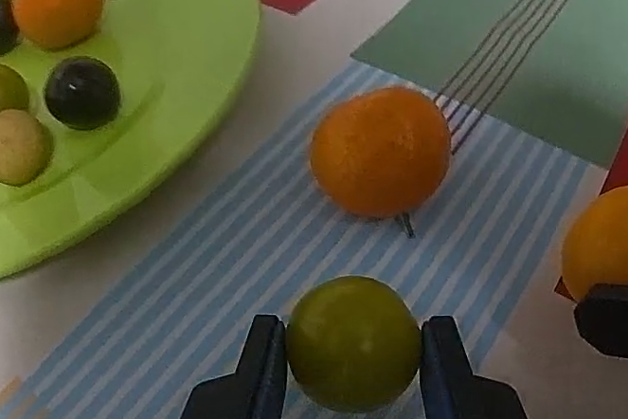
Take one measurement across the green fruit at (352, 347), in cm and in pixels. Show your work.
Actual size ~ 2.9 cm
Endpoints: (348, 276), (357, 413)
Apparent size = sqrt((357 - 348)**2 + (413 - 276)**2) = 137 px
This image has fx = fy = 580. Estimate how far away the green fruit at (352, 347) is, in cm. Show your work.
Distance from the camera = focal length * actual size / apparent size = 580 * 2.9 / 137 = 12.3 cm
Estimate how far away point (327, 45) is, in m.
0.236
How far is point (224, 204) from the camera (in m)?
0.182
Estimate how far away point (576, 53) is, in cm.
23.4
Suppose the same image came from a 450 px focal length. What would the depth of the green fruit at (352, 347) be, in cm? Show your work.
Distance from the camera = focal length * actual size / apparent size = 450 * 2.9 / 137 = 9.5 cm
